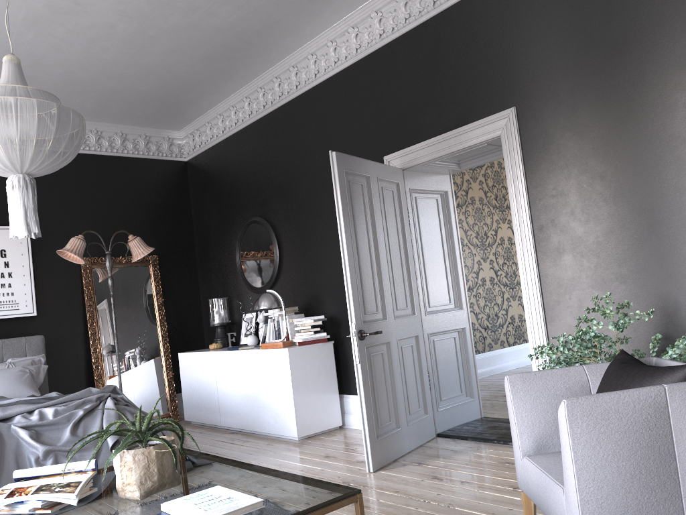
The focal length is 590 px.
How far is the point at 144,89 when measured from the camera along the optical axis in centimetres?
671

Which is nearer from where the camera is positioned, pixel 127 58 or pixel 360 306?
pixel 360 306

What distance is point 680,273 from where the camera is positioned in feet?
11.8

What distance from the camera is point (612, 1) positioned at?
3.83 metres

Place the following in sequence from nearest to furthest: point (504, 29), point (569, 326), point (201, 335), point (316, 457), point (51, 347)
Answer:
point (569, 326)
point (504, 29)
point (316, 457)
point (51, 347)
point (201, 335)

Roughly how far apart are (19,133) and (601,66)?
3621 mm

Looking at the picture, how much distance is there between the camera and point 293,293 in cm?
663

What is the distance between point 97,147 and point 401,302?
4822 millimetres

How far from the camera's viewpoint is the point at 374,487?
3.95m

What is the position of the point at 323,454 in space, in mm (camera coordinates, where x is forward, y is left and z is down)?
(5007, 161, 1557)

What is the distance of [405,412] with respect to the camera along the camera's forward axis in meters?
4.76

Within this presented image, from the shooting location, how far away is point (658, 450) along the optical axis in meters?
2.06

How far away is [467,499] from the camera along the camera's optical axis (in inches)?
138

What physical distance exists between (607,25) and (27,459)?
4970 mm

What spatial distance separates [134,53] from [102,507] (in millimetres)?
4805

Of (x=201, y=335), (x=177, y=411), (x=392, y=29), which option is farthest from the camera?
(x=201, y=335)

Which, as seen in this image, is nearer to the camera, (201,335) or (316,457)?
(316,457)

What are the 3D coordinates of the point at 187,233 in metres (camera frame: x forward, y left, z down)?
(8.31, 2.17, -0.50)

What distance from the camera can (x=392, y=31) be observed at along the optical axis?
527cm

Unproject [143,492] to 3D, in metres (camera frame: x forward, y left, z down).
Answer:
(2.27, 0.76, 0.85)

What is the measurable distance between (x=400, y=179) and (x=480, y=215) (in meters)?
3.95

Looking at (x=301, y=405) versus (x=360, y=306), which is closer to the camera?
(x=360, y=306)

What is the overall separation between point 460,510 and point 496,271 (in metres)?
5.99
